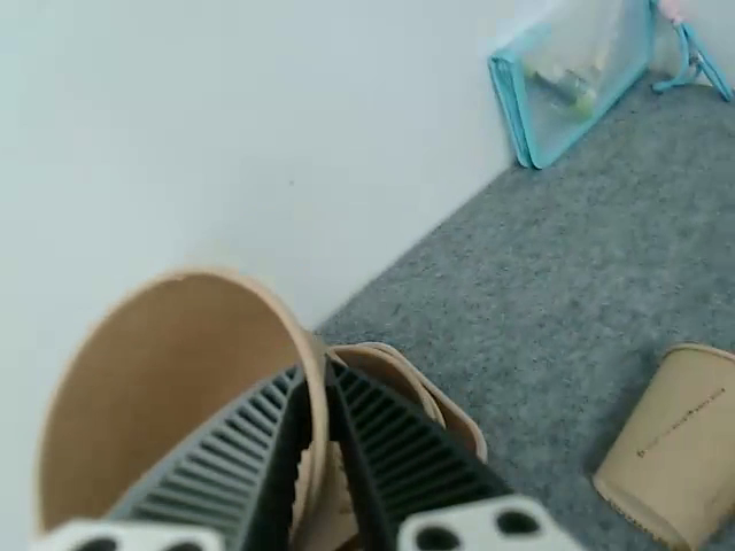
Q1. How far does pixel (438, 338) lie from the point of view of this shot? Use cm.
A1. 38.1 cm

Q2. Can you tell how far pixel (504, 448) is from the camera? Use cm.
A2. 31.9 cm

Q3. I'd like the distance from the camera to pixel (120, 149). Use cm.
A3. 29.1 cm

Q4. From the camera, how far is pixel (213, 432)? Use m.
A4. 0.094 m

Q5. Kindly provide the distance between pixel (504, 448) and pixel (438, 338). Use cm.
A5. 9.2 cm

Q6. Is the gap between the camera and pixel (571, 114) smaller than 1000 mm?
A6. yes

